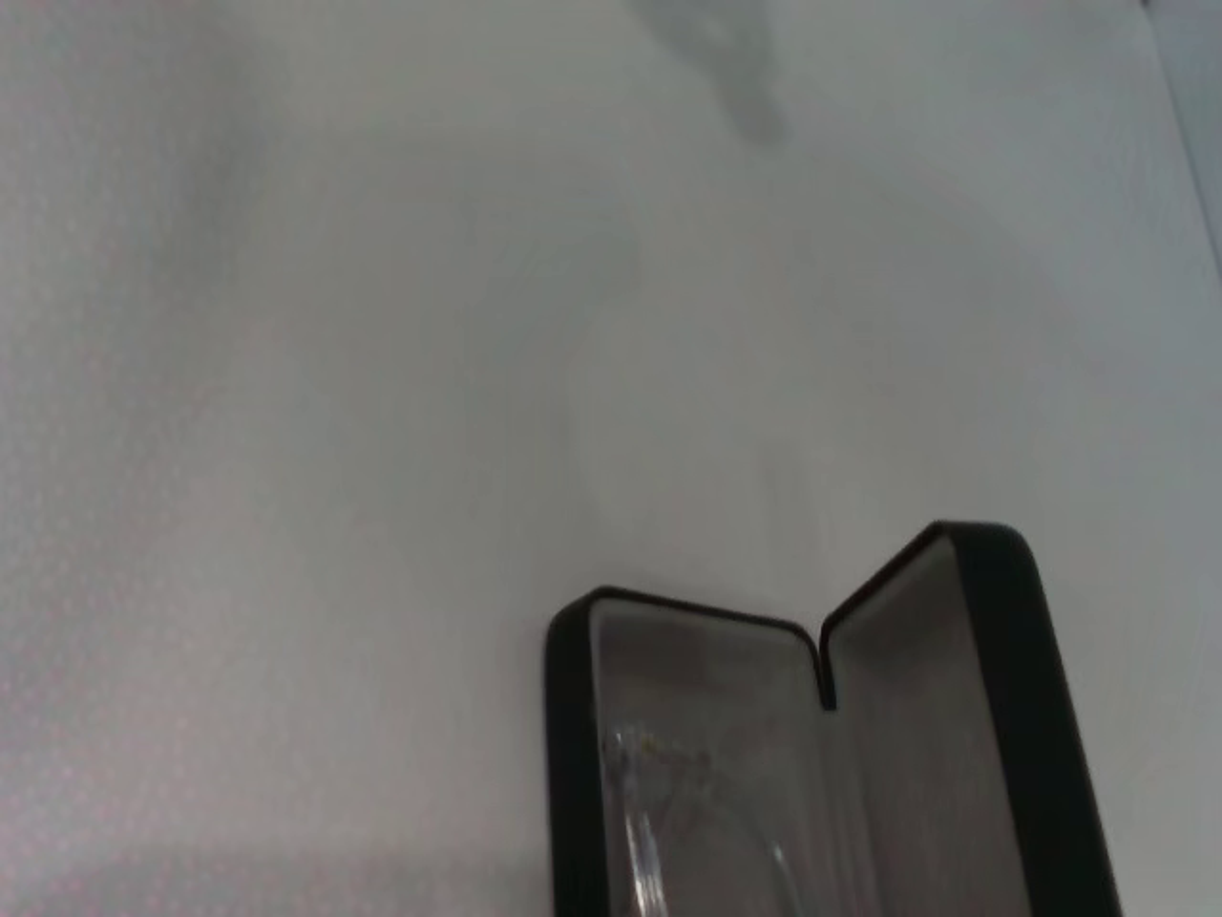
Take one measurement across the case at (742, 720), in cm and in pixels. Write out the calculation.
Actual size ~ 8.6 cm
Opposite edges: (547, 720), (1074, 720)
Size in pixels = 1074 - 547 = 527 px
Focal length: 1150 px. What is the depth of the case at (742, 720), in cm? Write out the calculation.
Distance from the camera = focal length * actual size / size in pixels = 1150 * 8.6 / 527 = 18.8 cm
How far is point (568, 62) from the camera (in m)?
0.280
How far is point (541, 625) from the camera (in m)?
0.212
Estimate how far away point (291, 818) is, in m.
0.172
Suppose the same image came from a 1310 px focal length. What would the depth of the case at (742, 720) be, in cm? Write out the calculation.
Distance from the camera = focal length * actual size / size in pixels = 1310 * 8.6 / 527 = 21.4 cm
